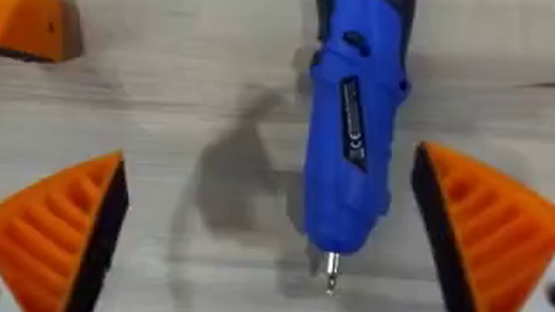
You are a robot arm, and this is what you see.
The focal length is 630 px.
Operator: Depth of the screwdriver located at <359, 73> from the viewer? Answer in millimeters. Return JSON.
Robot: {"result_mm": 338}
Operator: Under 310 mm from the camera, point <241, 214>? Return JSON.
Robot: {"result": false}
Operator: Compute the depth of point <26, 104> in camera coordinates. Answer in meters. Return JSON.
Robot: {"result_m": 0.384}
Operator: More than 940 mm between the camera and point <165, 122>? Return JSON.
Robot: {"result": false}
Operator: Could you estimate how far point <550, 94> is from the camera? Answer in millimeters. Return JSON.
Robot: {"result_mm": 380}
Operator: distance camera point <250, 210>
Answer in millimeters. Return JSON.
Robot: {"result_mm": 386}
